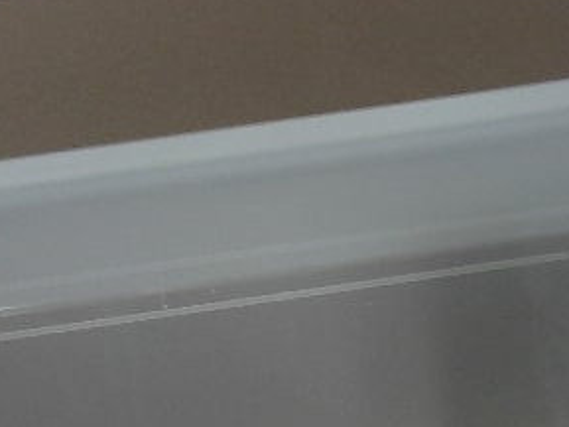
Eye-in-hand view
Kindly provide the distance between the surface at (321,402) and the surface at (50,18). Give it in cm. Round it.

13

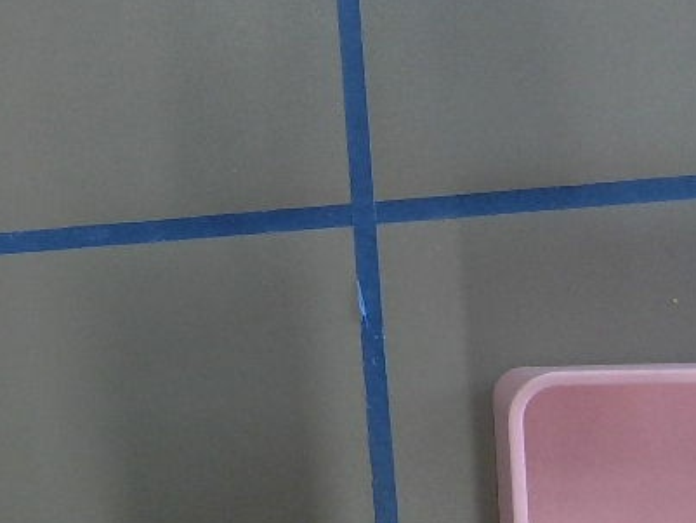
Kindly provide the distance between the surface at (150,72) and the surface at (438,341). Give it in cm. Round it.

18

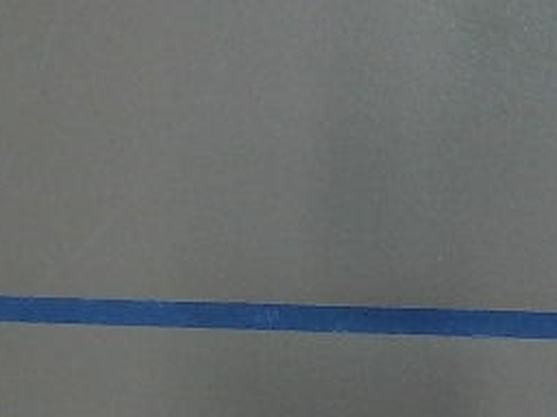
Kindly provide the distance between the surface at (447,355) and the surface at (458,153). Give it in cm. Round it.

8

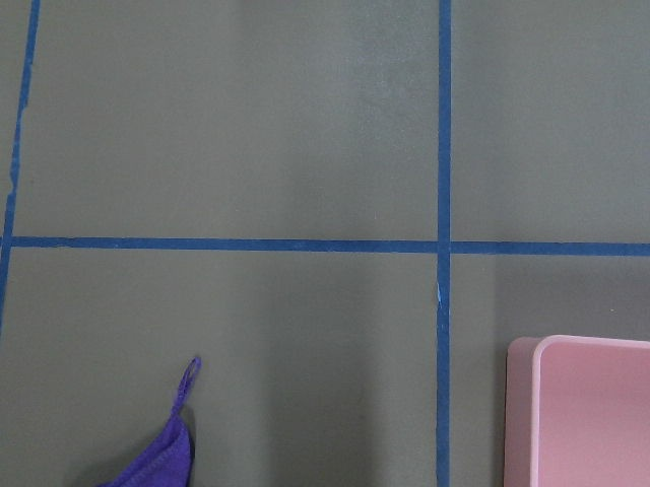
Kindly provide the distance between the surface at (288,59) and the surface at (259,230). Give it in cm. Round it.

16

